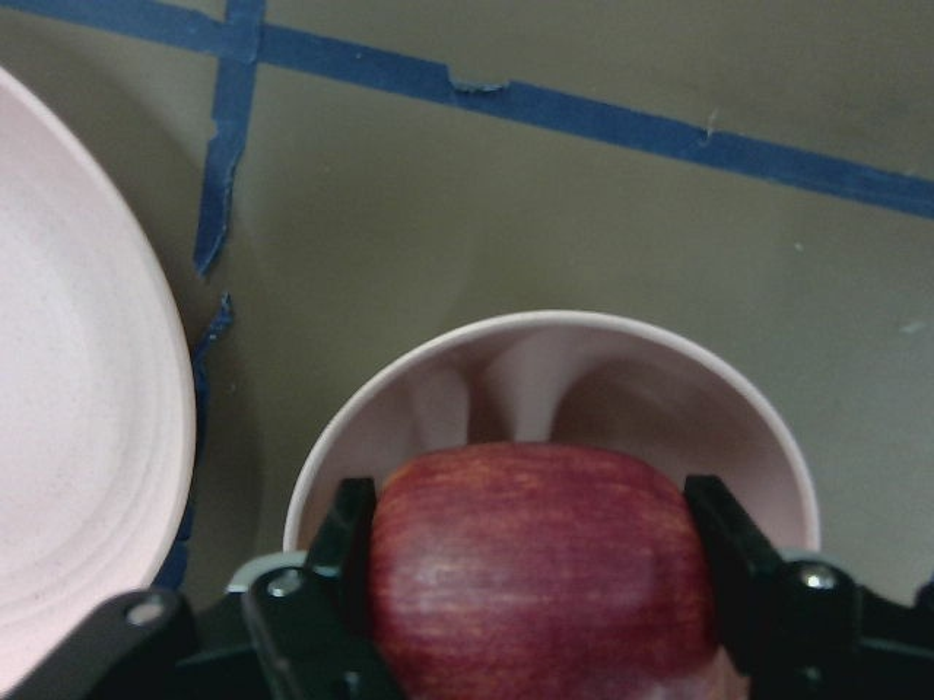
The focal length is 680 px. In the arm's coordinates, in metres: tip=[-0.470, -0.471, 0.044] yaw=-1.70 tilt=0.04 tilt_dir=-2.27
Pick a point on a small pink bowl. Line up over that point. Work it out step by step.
Small pink bowl: at (613, 366)
Where the gripper would land: (528, 512)
Error right in the picture ≈ 0.026 m
Error up in the picture ≈ 0.026 m
Picture right, in the arm's axes = (cos(yaw), sin(yaw)) = (cos(-1.70), sin(-1.70)) = (-0.129, -0.992)
Picture up, in the arm's axes = (-sin(yaw), cos(yaw)) = (0.992, -0.129)
Move = error right * picture right + error up * picture up = 0.026 * (-0.129, -0.992) + 0.026 * (0.992, -0.129) = (0.022, -0.029) m
Target = tip + move = (-0.470, -0.471) + (0.022, -0.029) = (-0.448, -0.500) m
Length of the move = sqrt(0.022^2 + (-0.029)^2) = 0.036 m
Lined up before the move (within 0.02 m)? 0.036 >= 0.02, so no
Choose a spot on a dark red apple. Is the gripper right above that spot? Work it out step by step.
Dark red apple: at (533, 560)
Where the gripper would land: (528, 512)
Error right in the picture ≈ -0.002 m
Error up in the picture ≈ 0.011 m (as if seen from straight overhead; perspective puts the point's pixel below the landing spot)
Picture right, in the arm's axes = (cos(yaw), sin(yaw)) = (cos(-1.70), sin(-1.70)) = (-0.129, -0.992)
Picture up, in the arm's axes = (-sin(yaw), cos(yaw)) = (0.992, -0.129)
Move = error right * picture right + error up * picture up = -0.002 * (-0.129, -0.992) + 0.011 * (0.992, -0.129) = (0.011, 0.001) m
Target = tip + move = (-0.470, -0.471) + (0.011, 0.001) = (-0.459, -0.470) m
Length of the move = sqrt(0.011^2 + 0.001^2) = 0.011 m
Lined up (within 0.02 m)? 0.011 < 0.02, so yes
